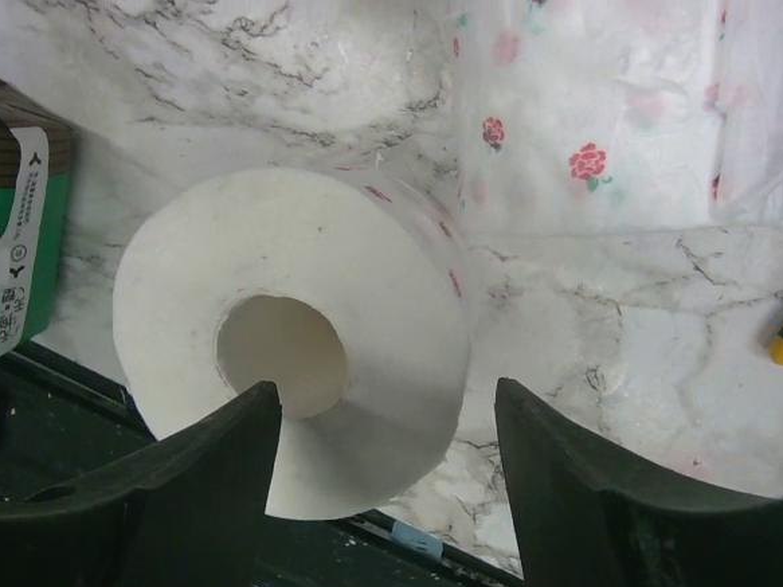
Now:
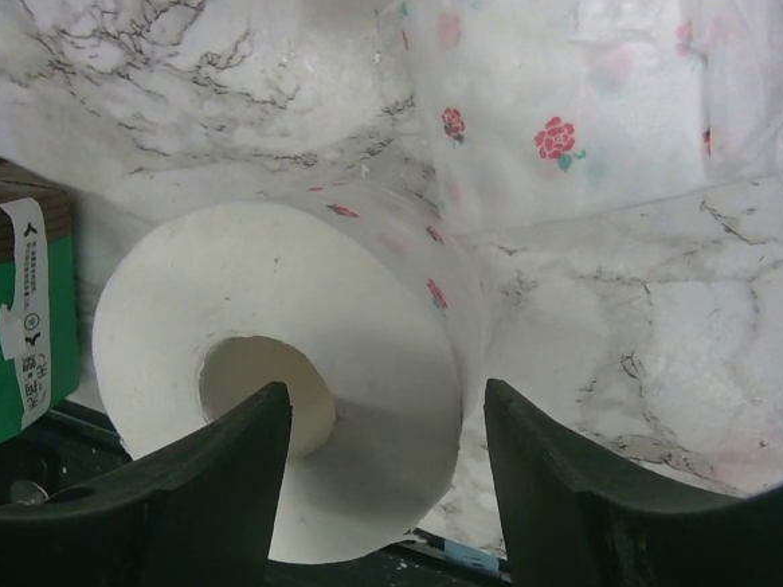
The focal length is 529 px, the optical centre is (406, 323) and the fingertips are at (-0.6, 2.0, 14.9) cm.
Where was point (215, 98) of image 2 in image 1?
[242, 63]
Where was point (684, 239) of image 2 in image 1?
[658, 271]
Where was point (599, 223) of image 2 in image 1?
[587, 244]
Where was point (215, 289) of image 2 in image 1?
[254, 247]
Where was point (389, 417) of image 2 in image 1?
[399, 392]
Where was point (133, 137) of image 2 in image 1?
[149, 86]
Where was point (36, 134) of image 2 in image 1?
[45, 64]
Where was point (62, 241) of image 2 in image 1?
[60, 177]
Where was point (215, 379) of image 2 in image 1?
[234, 333]
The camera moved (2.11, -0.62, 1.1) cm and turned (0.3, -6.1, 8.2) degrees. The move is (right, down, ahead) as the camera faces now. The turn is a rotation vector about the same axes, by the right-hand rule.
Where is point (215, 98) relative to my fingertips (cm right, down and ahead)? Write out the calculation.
Match in image 1: (242, 63)
Lens distortion: small
With the camera's turn undone = (242, 63) rotated by (-0.3, 6.1, -8.2) degrees = (268, 95)
Disparity in x = 268 - 215 = 53 px
Pixels from centre = 268 - 406 = -138 px
Depth = (focal length * move right - pixels from centre * move ahead) / disparity = (529 * 2.11 - (-138) * 1.1) / 53 = (1116.19 - (-151.8)) / 53 = 1267.99 / 53 = 23.9 cm
Right of the camera ≈ -8.8 cm
Down from the camera ≈ -10.3 cm
From the fingertips = (right, down, depth) - fingertips = (-8.8, -10.3, 23.9) - (-0.6, 2.0, 14.9) = (-8.2, -12.3, 9.0) cm
Between the fingers? no
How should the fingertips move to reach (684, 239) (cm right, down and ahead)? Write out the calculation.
Match in image 1: (658, 271)
Lens distortion: small
With the camera's turn undone = (658, 271) rotated by (-0.3, 6.1, -8.2) degrees = (720, 229)
Disparity in x = 720 - 684 = 36 px
Pixels from centre = 720 - 406 = 314 px
Depth = (focal length * move right - pixels from centre * move ahead) / disparity = (529 * 2.11 - 314 * 1.1) / 36 = (1116.19 - 345.4) / 36 = 770.79 / 36 = 21.4 cm
Right of the camera = (x - centre x) * depth / focal length = (684 - 406) * 21.4 / 529 = 11.2 cm
Down from the camera = (y - centre y) * depth / focal length = (239 - 323) * 21.4 / 529 = -3.4 cm
From the fingertips = (right, down, depth) - fingertips = (11.2, -3.4, 21.4) - (-0.6, 2.0, 14.9) = (11.8, -5.4, 6.5) cm
Between the fingers? no
